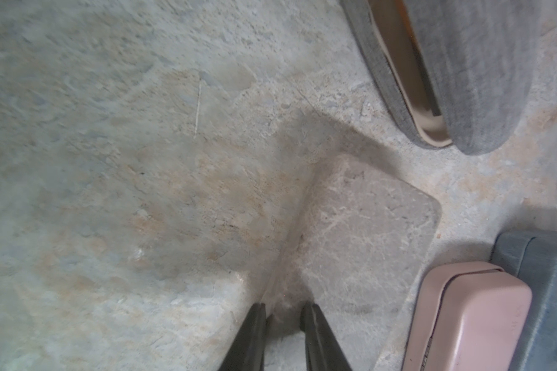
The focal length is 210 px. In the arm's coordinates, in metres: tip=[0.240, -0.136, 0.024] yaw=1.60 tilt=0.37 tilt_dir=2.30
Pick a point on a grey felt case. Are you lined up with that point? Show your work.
Grey felt case: at (451, 78)
Spot straight below the gripper: (288, 311)
Error right in the image ~ 0.057 m
Error up in the image ~ 0.091 m
Image right, in the arm's axes = (cos(yaw), sin(yaw)) = (cos(1.60), sin(1.60)) = (-0.029, 1.000)
Image up, in the arm's axes = (-sin(yaw), cos(yaw)) = (-1.000, -0.029)
Move = error right * image right + error up * image up = 0.057 * (-0.029, 1.000) + 0.091 * (-1.000, -0.029) = (-0.093, 0.054) m
Target = tip + move = (0.240, -0.136) + (-0.093, 0.054) = (0.147, -0.082) m
Length of the move = sqrt((-0.093)**2 + 0.054**2) = 0.108 m
Lined up (within 0.02 m)? 0.108 >= 0.02, so no
